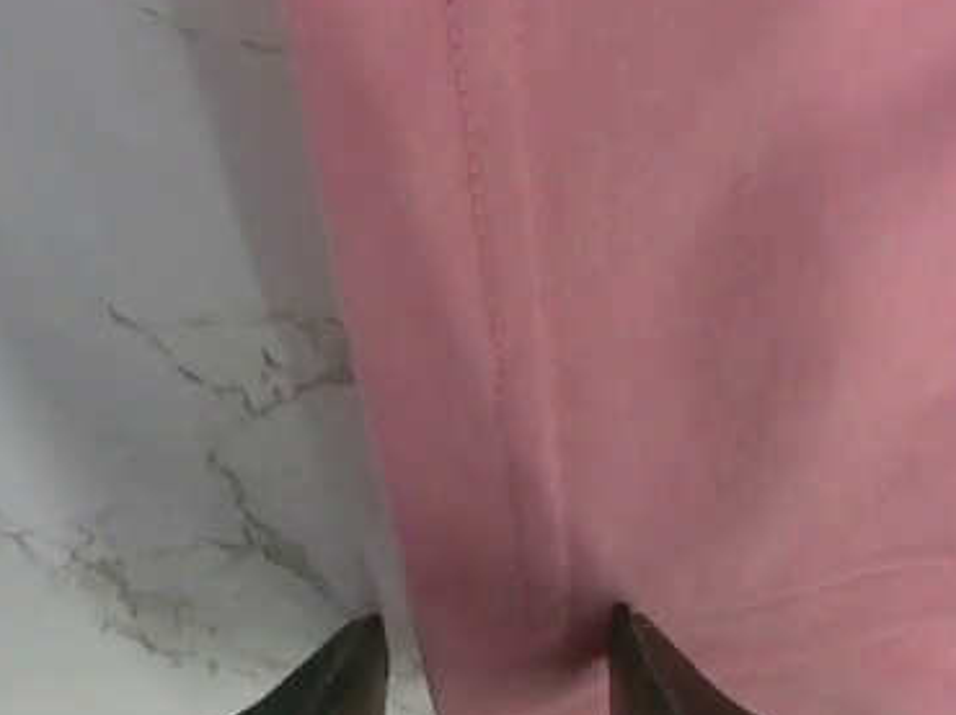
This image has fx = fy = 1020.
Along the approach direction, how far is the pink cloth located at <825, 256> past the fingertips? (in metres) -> 0.027 m
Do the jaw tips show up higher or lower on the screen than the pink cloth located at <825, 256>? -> lower
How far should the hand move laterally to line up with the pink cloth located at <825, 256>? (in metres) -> right 0.043 m
